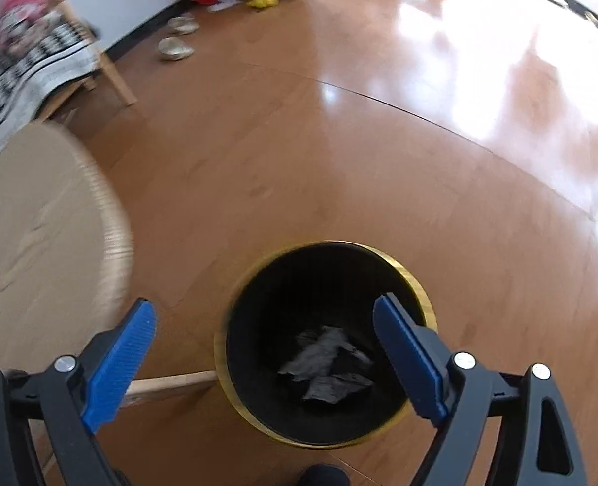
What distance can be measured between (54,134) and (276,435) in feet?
1.52

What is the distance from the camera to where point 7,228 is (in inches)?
8.99

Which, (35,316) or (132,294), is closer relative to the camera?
(35,316)

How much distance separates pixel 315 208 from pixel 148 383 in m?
0.50

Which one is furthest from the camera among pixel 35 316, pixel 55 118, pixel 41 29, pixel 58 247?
pixel 55 118

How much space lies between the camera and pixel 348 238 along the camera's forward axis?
644 millimetres

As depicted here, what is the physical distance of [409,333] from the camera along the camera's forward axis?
0.295 ft

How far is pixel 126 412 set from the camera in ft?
1.75

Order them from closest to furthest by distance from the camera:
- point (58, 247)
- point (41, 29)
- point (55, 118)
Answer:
point (58, 247), point (41, 29), point (55, 118)

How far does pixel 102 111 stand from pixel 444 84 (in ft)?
4.75

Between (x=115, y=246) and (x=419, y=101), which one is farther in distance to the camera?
(x=419, y=101)

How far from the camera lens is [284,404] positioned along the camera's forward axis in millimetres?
412

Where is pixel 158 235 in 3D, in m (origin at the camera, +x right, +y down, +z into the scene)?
(-0.365, -0.016, 0.732)

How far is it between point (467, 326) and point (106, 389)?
2.009 ft

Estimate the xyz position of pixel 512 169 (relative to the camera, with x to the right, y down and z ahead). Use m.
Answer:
(0.576, -0.179, 0.640)

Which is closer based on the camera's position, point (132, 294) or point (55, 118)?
point (132, 294)

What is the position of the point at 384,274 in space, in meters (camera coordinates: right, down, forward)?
(0.107, 0.039, 0.363)

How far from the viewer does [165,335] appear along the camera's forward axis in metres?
0.61

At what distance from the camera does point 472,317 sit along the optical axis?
525mm

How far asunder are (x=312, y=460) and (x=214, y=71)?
50.93 inches

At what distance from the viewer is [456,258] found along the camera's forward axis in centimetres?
58.2

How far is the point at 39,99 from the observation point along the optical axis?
66.3cm

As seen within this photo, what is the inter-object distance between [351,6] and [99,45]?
151.3 centimetres
